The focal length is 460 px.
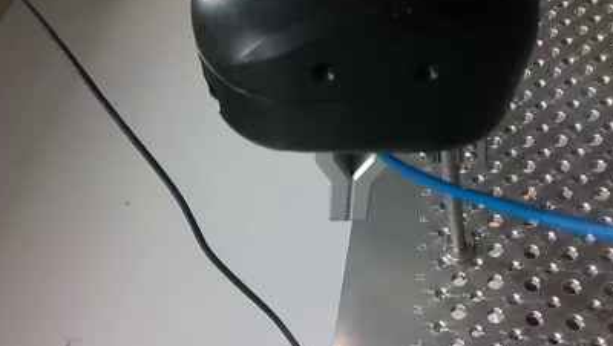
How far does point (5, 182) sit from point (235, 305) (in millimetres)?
1038

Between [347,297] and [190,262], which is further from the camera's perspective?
[190,262]

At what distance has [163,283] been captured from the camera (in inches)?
47.08

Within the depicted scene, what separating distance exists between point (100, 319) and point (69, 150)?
66.2cm

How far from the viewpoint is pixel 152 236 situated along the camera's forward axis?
1.290 metres

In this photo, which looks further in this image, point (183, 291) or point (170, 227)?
point (170, 227)

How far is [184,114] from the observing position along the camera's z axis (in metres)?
1.531

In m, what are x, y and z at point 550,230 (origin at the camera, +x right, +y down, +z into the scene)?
(0.147, 0.035, 0.277)

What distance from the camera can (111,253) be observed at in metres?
1.304

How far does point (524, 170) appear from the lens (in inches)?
11.92

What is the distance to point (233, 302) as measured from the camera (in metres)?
1.107

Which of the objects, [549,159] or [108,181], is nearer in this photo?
[549,159]

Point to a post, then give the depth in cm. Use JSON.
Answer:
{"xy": [452, 208], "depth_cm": 24.1}

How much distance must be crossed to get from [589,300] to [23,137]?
1898mm

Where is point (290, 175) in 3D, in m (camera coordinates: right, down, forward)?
(-0.044, 0.006, 1.280)

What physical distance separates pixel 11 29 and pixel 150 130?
122.9 centimetres

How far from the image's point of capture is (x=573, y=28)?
351mm

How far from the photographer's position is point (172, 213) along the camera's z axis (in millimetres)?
1311
